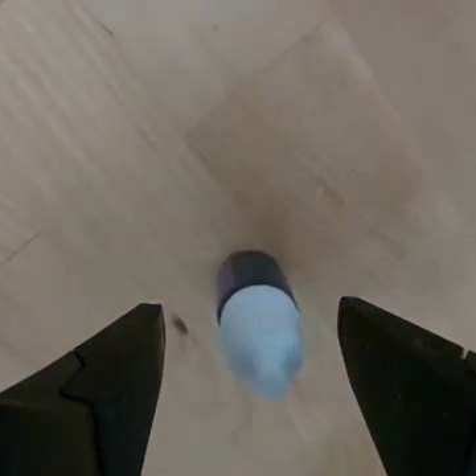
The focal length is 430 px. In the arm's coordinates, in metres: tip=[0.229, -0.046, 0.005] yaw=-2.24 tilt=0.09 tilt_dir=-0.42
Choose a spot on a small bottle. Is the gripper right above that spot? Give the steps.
Small bottle: pixel (258, 315)
Where the gripper would land: (253, 312)
Error right in the picture ≈ 0.000 m
Error up in the picture ≈ 0.005 m
Picture right, in the arm's axes = (cos(yaw), sin(yaw)) = (cos(-2.24), sin(-2.24)) = (-0.620, -0.784)
Picture up, in the arm's axes = (-sin(yaw), cos(yaw)) = (0.784, -0.620)
Move = error right × picture right + error up × picture up = 0.000 × (-0.620, -0.784) + 0.005 × (0.784, -0.620) = (0.004, -0.003) m
Goal = tip + move = (0.229, -0.046) + (0.004, -0.003) = (0.233, -0.049) m
Distance to move = √(0.004² + (-0.003)²) = 0.005 m
Lined up (within 0.02 m)? 0.005 < 0.02, so yes
